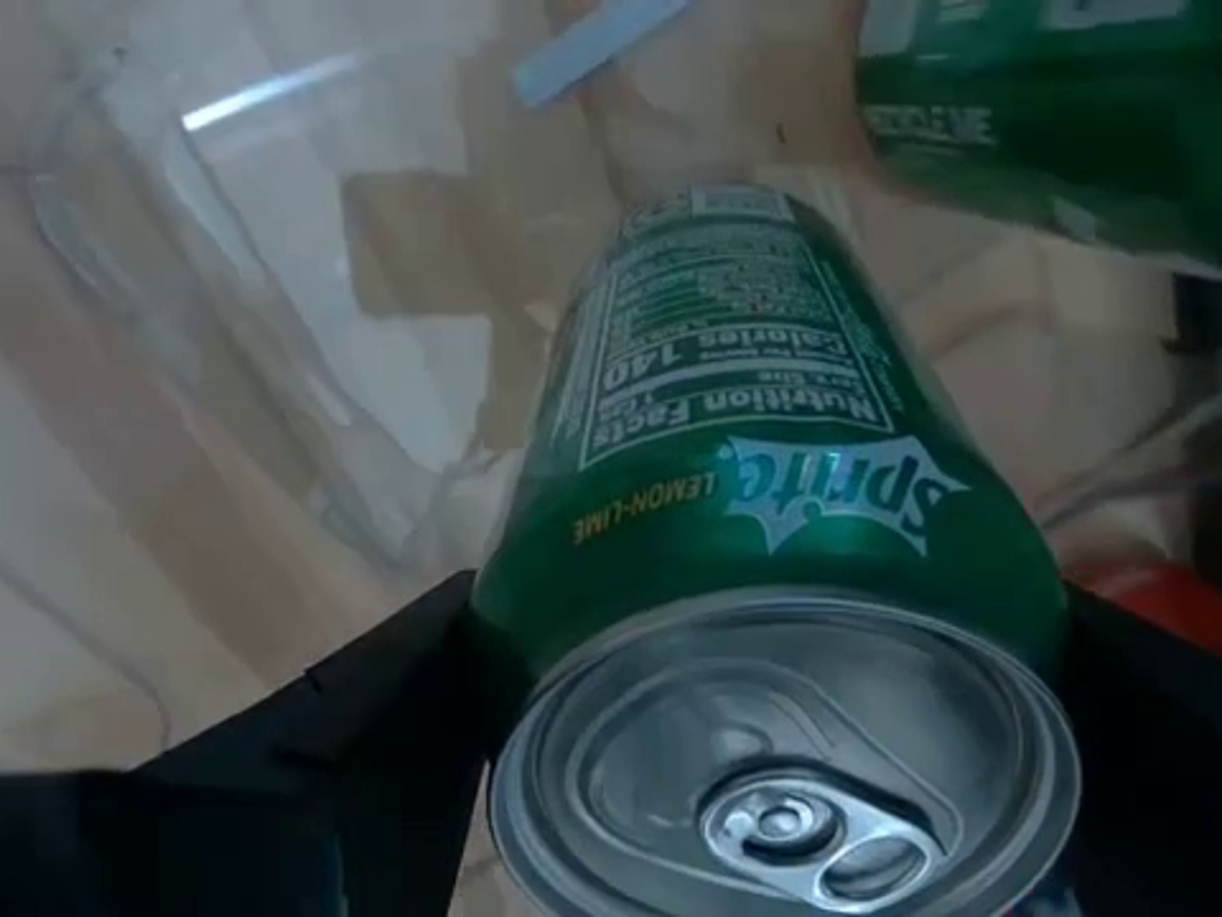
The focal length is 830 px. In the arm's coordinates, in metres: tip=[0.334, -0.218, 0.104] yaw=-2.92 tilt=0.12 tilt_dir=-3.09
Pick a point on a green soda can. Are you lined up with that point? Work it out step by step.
Green soda can: pixel (775, 510)
Going straight down, the gripper lands at: (734, 604)
Gap right in the image ≈ -0.004 m
Gap up in the image ≈ 0.029 m
Image right, in the arm's axes = (cos(yaw), sin(yaw)) = (cos(-2.92), sin(-2.92)) = (-0.976, -0.220)
Image up, in the arm's axes = (-sin(yaw), cos(yaw)) = (0.220, -0.976)
Move = gap right * image right + gap up * image up = -0.004 * (-0.976, -0.220) + 0.029 * (0.220, -0.976) = (0.010, -0.027) m
New position = tip + move = (0.334, -0.218) + (0.010, -0.027) = (0.344, -0.245) m
Length of the move = sqrt(0.010^2 + (-0.027)^2) = 0.029 m
Lined up (within 0.02 m)? 0.029 >= 0.02, so no
